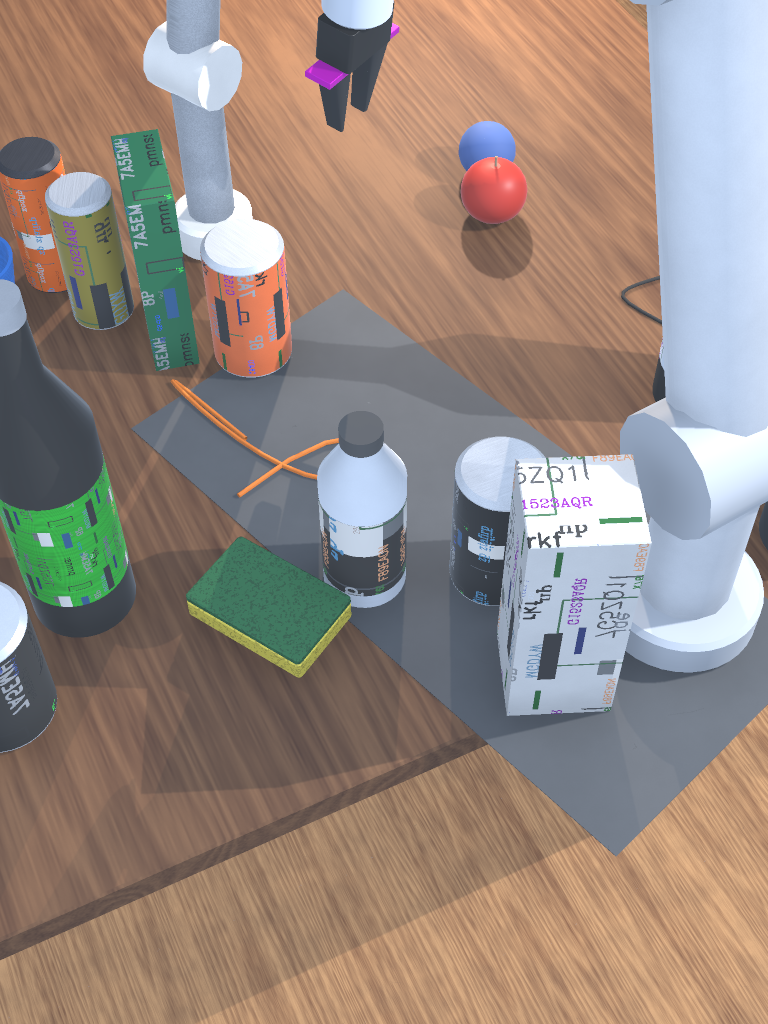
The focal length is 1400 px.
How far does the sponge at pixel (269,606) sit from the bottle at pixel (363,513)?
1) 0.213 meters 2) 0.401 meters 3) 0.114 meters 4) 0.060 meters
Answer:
3) 0.114 meters
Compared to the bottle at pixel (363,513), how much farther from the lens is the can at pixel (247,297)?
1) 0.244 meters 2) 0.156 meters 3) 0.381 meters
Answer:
2) 0.156 meters
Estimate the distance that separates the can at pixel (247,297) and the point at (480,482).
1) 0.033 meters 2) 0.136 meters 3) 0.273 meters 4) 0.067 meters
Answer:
3) 0.273 meters
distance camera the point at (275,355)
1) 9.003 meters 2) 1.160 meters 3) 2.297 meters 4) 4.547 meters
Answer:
2) 1.160 meters
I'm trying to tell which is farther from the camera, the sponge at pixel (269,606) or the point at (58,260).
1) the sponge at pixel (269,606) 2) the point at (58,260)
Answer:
2) the point at (58,260)
